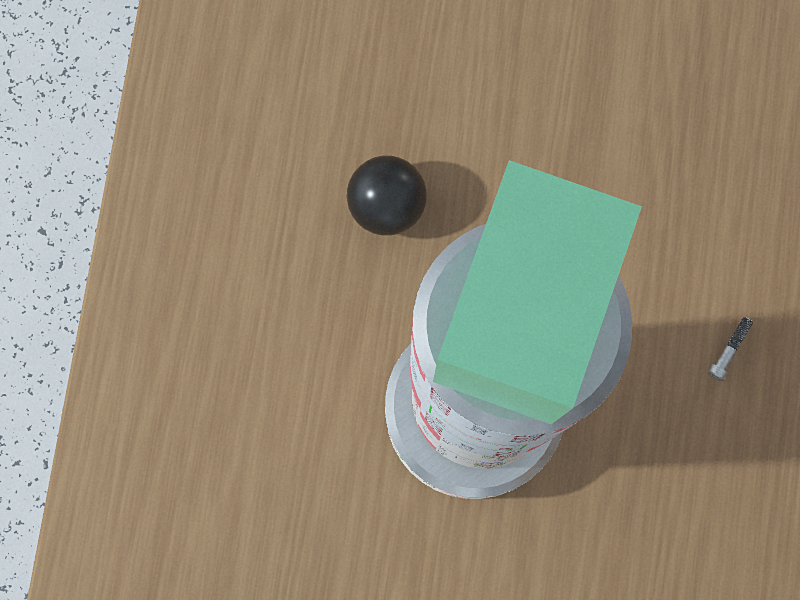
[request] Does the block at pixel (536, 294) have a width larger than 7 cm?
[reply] Nope.
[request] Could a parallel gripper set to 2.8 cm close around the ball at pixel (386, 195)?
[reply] Nope.
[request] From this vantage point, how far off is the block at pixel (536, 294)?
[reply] 37.1 cm.
